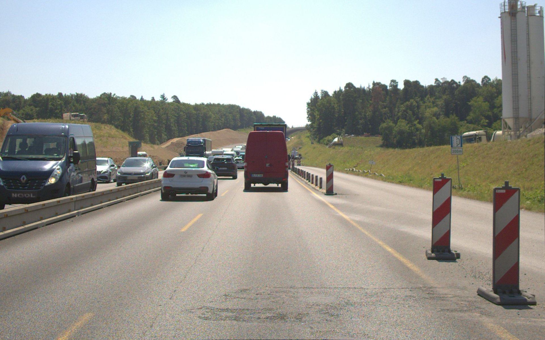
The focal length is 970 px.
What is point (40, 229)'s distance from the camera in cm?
1966

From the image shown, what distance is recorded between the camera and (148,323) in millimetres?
8894

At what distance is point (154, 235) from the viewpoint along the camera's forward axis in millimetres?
18452

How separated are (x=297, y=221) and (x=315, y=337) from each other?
46.3ft

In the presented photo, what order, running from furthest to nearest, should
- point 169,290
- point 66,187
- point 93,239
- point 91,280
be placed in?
point 66,187 > point 93,239 > point 91,280 > point 169,290

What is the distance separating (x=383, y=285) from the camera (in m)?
11.6

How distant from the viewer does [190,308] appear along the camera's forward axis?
9.84m

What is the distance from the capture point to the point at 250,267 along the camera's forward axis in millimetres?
13326

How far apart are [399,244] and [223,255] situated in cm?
354

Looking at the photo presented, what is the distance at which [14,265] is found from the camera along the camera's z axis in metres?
13.3

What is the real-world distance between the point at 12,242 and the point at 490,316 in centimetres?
1003

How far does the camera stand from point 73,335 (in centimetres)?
827

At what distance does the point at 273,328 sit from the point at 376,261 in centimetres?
595

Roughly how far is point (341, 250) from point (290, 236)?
3.21m

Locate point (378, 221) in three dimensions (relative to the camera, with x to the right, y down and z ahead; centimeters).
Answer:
(254, 129, 2283)

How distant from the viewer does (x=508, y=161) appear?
5331 centimetres

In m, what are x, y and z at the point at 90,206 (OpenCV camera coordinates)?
(-4.62, 1.02, 24.94)

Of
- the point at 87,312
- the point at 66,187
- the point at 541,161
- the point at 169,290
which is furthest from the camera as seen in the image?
the point at 541,161

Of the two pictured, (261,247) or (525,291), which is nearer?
(525,291)

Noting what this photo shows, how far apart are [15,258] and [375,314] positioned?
674 centimetres

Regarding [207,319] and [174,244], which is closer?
[207,319]

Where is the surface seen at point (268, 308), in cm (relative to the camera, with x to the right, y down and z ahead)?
(-2, 143, 984)

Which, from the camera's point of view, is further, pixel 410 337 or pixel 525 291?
pixel 525 291
